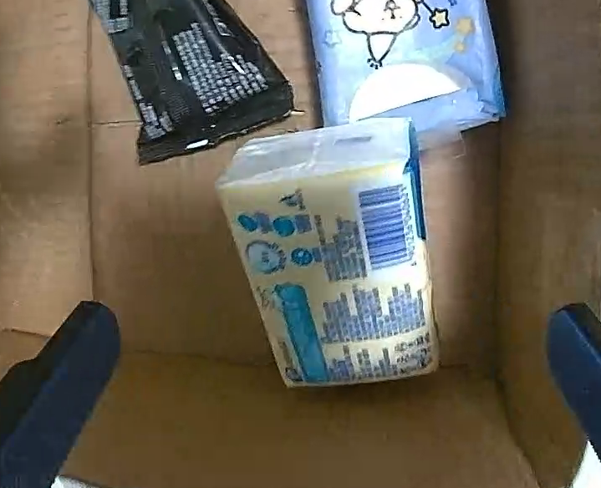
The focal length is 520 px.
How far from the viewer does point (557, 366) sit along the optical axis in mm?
98

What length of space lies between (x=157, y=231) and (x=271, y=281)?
8.8 cm

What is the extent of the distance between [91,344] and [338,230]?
8.7 centimetres

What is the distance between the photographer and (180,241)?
0.236m

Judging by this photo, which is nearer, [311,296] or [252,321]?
[311,296]

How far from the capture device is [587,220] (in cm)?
12.1

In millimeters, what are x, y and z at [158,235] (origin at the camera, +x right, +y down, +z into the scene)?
(-67, -3, 237)

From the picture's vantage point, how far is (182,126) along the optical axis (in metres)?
0.214

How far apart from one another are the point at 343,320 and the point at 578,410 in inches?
3.83

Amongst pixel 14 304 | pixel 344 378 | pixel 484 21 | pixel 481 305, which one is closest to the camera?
pixel 484 21

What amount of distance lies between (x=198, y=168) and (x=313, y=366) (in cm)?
10.2

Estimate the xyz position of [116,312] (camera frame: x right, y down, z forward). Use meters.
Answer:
(-0.092, 0.037, 0.248)

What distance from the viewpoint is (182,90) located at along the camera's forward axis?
204mm

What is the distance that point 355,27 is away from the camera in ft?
0.570

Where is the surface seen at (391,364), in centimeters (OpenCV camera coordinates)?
(3.2, 4.4, 18.1)

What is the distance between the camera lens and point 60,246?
249 mm

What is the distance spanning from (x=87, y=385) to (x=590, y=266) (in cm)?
12.1

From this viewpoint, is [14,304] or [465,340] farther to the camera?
[14,304]

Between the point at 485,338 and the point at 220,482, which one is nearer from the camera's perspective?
the point at 220,482

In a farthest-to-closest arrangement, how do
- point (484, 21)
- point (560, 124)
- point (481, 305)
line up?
1. point (481, 305)
2. point (484, 21)
3. point (560, 124)

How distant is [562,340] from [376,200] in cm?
7.4

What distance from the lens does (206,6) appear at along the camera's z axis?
19.5cm

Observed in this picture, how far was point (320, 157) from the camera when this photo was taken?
163 mm
